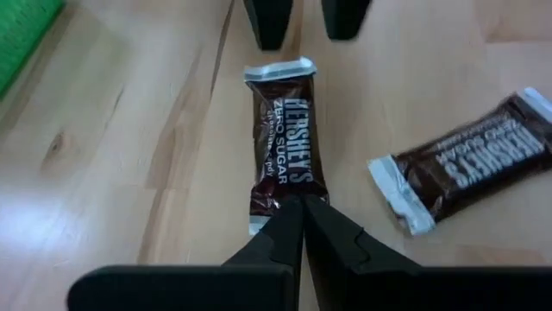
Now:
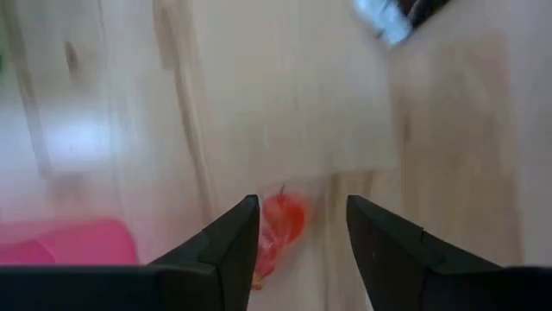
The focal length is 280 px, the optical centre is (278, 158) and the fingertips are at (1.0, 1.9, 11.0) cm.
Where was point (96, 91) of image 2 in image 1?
[63, 183]
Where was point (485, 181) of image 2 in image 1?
out of view
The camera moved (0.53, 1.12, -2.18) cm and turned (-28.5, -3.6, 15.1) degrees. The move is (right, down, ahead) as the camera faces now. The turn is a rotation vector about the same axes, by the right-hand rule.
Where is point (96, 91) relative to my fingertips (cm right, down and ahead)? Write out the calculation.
Match in image 1: (63, 183)
Lens distortion: small
With the camera's turn undone = (63, 183) rotated by (28.5, 3.6, -15.1) degrees = (79, 96)
Parallax in x = 79 - 96 = -17 px
Pixels from centre = 79 - 278 = -199 px
Depth = (focal length · move right - pixels from centre · move ahead) / parallax = (280 · 0.53 - (-199) · (-2.18)) / (-17) = (148.4 - 433.82) / (-17) = -285.42 / (-17) = 16.8 cm
Right of the camera ≈ -11.1 cm
Down from the camera ≈ -4.1 cm
From the fingertips = (right, down, depth) - fingertips = (-11.1, -4.1, 16.8) - (1.0, 1.9, 11.0) = (-12.1, -6.0, 5.8) cm
Would the fingertips close on that exact spot? no
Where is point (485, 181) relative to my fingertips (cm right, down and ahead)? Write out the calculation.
Match in image 1: out of view, so can't triangulate
Depth by eye ≈ 11.5 cm
Right of the camera = (x - centre x) · depth / focal length = (485 - 278) · 11.5 / 280 = 8.5 cm
Down from the camera = (y - centre y) · depth / focal length = (181 - 158) · 11.5 / 280 = 0.9 cm
From the fingertips = (right, down, depth) - fingertips = (8.5, 0.9, 11.5) - (1.0, 1.9, 11.0) = (7.5, -1.0, 0.5) cm
Would the fingertips close on that exact spot? no
